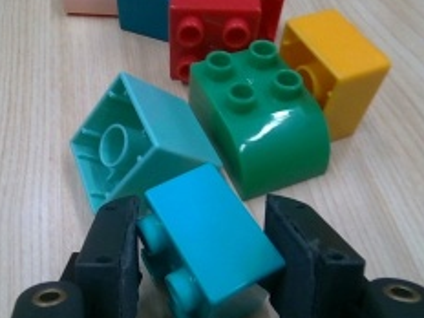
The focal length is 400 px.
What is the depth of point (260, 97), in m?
0.128
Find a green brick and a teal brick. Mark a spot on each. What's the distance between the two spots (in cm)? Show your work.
Green brick: pixel (258, 121), depth ≈ 12.4 cm
Teal brick: pixel (139, 145), depth ≈ 11.4 cm
Gap in the image plane ≈ 3.7 cm
Depth gap = 12.4 - 11.4 = 1.0 cm
Total distance = sqrt(gap in the image plane^2 + depth gap^2) = sqrt(3.7^2 + 1.0^2) = 3.8 cm
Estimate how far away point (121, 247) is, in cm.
7.6
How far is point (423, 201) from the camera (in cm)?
13.0
